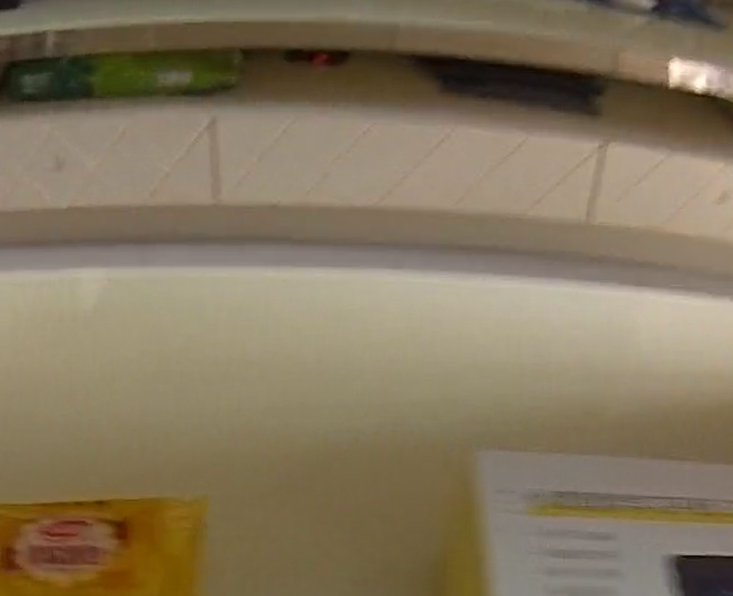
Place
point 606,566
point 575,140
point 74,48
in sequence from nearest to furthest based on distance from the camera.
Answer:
point 606,566
point 74,48
point 575,140

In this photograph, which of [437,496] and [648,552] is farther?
[437,496]

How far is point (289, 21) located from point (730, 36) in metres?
0.762

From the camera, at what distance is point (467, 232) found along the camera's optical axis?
1.228 m

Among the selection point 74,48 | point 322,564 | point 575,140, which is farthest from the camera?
point 575,140

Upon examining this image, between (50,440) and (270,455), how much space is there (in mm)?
106

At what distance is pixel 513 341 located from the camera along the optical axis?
1.509ft

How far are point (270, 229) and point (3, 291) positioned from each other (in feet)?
2.448

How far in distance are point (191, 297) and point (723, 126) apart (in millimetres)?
1117

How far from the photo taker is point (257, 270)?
1.623 ft

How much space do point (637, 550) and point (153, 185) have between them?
100.2 centimetres

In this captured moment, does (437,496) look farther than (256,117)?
No

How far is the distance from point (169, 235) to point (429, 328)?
80.6 centimetres

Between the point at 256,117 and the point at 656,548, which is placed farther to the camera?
the point at 256,117

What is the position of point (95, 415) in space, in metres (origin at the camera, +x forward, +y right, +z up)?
(0.384, -0.131, -0.056)

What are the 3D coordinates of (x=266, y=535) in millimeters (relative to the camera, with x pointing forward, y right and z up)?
(335, -41, -99)

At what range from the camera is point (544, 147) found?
1159 mm

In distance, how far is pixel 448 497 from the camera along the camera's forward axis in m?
0.363

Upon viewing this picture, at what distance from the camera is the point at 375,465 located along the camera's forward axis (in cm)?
37.4

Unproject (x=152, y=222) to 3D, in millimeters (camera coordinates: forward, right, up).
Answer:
(1184, -306, 115)

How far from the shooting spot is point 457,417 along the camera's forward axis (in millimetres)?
407

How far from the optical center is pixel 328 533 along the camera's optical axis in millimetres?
340

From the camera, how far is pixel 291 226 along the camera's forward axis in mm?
1203
